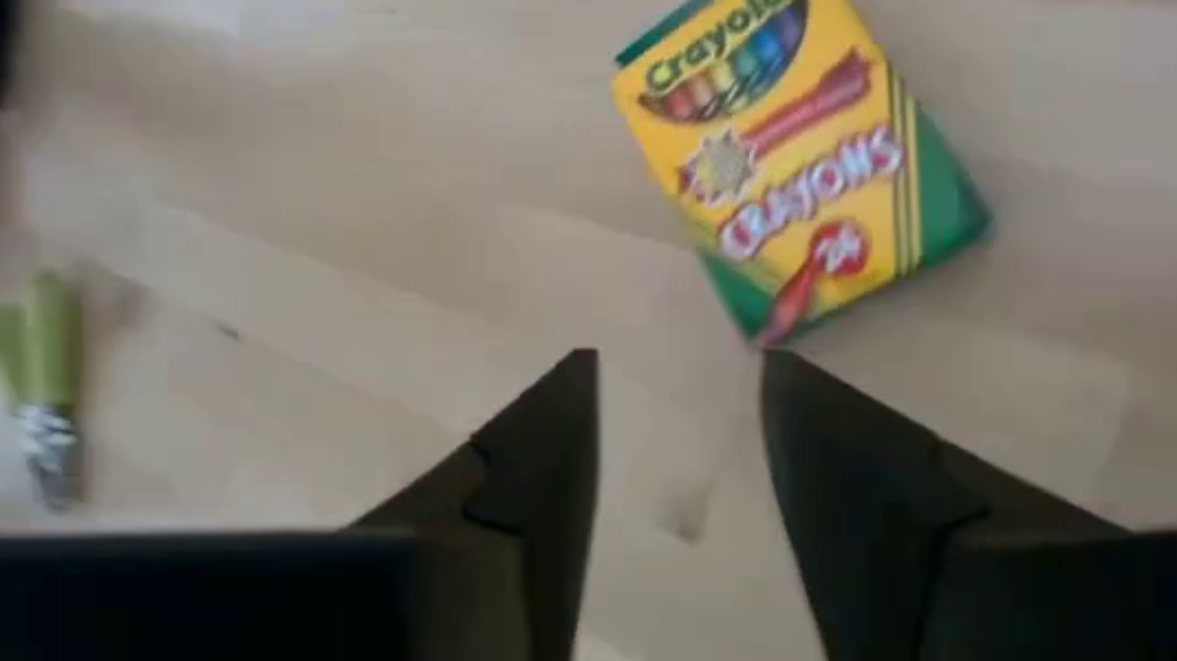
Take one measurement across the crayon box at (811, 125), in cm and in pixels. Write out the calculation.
Real size ≈ 6.9 cm
Endpoints: (679, 206), (896, 74)
Size in the image = √((896 − 679)² + (206 − 74)²) = 254 px
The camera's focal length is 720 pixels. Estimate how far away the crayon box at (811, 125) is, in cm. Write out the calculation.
Distance from the camera = focal length × real size ÷ size in the image = 720 × 6.9 ÷ 254 = 19.6 cm
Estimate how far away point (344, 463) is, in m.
0.31
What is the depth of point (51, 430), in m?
0.40
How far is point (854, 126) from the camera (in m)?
0.19
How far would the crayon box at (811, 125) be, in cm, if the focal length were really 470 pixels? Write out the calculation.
Distance from the camera = focal length × real size ÷ size in the image = 470 × 6.9 ÷ 254 = 12.8 cm
